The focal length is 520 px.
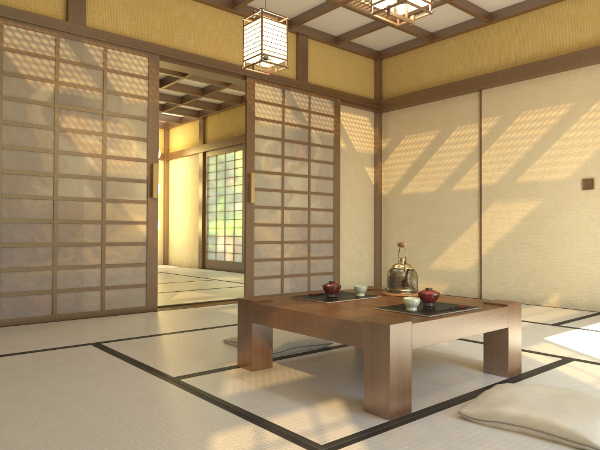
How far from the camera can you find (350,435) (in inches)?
69.5

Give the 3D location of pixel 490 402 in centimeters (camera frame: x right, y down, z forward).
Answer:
(70, 65, 191)

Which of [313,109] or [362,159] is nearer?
[313,109]

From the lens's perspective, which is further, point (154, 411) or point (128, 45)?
point (128, 45)

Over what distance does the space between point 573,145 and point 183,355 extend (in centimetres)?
402

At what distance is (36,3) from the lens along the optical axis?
4.05 metres

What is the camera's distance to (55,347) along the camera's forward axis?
3092mm

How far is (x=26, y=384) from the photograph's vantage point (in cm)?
234

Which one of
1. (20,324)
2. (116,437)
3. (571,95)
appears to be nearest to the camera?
(116,437)

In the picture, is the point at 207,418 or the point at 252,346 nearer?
the point at 207,418

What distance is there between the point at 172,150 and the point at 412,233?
254 inches

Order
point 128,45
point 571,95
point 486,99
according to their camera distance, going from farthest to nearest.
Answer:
point 486,99 → point 571,95 → point 128,45

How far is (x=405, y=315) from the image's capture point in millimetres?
2189

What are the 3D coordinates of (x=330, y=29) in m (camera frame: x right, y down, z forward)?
(0.35, -2.21, 5.87)

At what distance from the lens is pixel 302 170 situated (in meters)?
5.69

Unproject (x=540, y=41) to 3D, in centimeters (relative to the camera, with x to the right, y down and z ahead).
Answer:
(235, -179, 508)

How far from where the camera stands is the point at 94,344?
316 cm

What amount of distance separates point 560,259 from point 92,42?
458cm

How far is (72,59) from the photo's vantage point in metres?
4.12

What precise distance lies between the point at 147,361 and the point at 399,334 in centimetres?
146

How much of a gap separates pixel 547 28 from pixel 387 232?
2.83 m

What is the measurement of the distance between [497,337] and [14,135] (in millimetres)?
3561

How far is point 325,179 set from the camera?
232 inches
